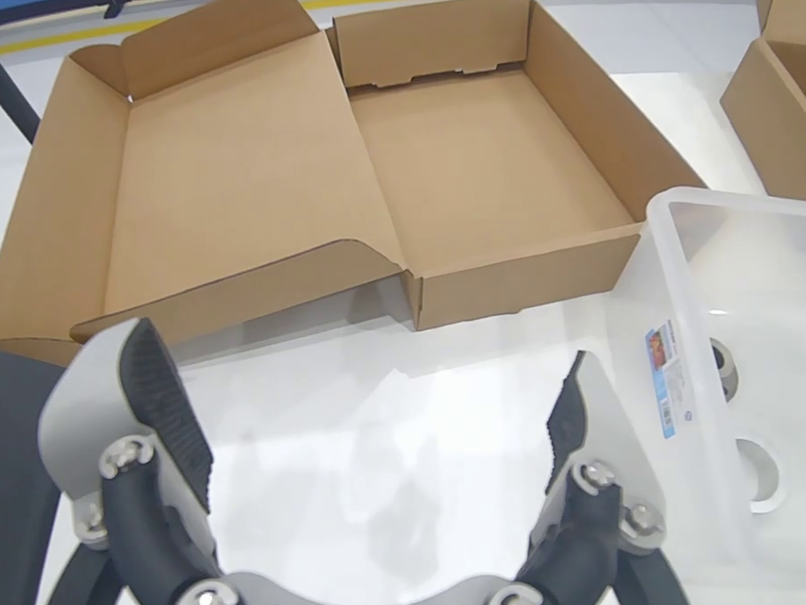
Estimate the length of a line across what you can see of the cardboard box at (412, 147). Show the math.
Physical span: about 44.0 cm
Edges: (21, 185), (650, 125)
Apparent span = sqrt((650 - 21)^2 + (185 - 125)^2) = 632 px
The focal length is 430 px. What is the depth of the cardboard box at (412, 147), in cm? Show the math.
Distance from the camera = focal length * physical span / apparent span = 430 * 44.0 / 632 = 29.9 cm
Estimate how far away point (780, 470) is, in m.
0.232
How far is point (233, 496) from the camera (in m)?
0.254
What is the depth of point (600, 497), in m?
0.079
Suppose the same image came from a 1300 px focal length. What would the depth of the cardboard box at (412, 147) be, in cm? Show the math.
Distance from the camera = focal length * physical span / apparent span = 1300 * 44.0 / 632 = 90.5 cm
